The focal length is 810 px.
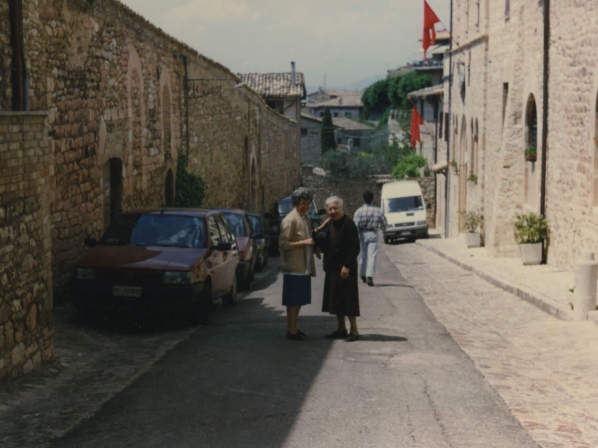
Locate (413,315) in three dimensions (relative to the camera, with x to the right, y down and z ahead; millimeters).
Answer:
(1621, 1292, 11469)

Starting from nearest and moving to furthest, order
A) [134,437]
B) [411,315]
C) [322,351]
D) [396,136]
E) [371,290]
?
[134,437]
[322,351]
[411,315]
[371,290]
[396,136]

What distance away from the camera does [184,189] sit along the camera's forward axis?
64.8ft

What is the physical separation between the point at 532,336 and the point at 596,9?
5885mm

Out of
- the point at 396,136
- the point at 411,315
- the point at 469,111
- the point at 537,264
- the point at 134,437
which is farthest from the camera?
the point at 396,136

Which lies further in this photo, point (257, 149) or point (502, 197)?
point (257, 149)

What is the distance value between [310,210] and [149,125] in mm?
14144

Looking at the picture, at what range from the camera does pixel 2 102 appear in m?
7.71

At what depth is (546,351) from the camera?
939 cm

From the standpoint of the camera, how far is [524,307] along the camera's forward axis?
12335mm

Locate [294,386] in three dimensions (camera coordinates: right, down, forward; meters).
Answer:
(-0.04, 1.41, 7.01)

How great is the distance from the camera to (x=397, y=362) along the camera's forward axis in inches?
321

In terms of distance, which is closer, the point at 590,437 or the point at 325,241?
the point at 590,437

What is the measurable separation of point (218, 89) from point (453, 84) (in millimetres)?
12927

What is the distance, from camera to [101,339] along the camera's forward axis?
943 cm

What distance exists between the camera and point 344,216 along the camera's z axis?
9.42 metres

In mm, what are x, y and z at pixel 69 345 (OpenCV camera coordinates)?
(-2529, 1338, 8934)

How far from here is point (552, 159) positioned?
53.5 feet

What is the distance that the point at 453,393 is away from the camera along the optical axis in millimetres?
6959

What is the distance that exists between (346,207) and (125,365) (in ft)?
149

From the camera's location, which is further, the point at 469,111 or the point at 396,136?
the point at 396,136

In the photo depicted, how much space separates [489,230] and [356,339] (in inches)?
498

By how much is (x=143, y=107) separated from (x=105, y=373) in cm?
993
